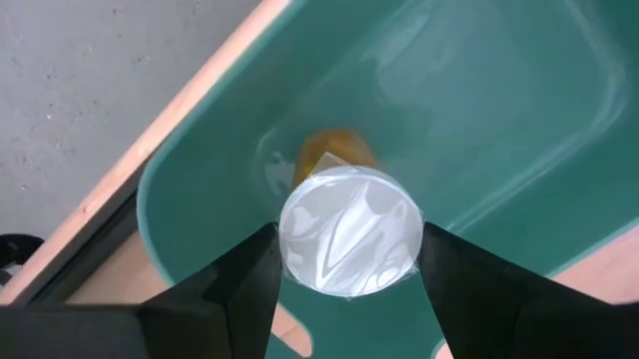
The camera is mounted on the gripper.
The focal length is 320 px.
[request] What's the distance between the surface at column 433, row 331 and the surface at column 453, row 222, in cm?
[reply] 6.0 cm
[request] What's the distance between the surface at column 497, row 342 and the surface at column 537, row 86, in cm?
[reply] 13.9 cm
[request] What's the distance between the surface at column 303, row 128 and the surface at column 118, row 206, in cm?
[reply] 10.4 cm
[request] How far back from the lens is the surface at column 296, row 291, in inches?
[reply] 5.9 in
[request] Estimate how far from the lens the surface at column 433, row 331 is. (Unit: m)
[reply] 0.153 m
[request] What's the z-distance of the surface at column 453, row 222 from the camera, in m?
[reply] 0.181 m
